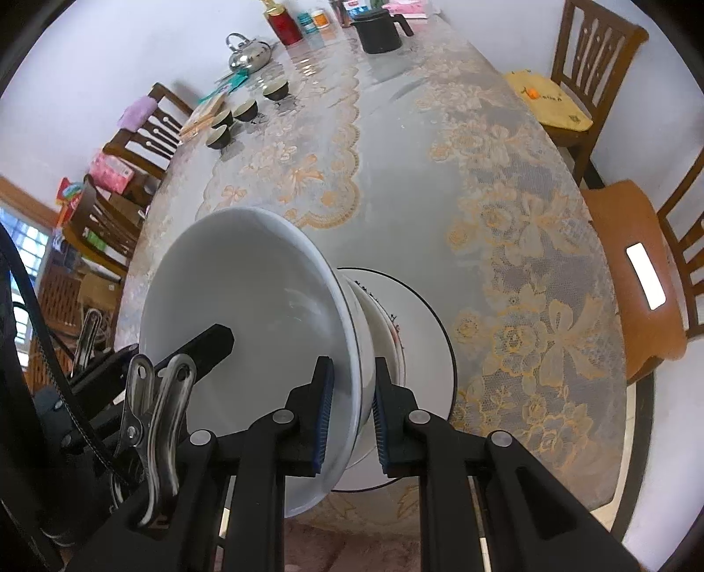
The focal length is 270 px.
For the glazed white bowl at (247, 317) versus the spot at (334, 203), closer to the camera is the glazed white bowl at (247, 317).
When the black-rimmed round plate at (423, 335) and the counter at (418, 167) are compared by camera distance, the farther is the counter.
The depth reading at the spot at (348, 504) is 20.0 centimetres.
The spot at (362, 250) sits 27.6 centimetres from the camera.
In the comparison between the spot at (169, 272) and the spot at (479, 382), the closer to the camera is the spot at (169, 272).
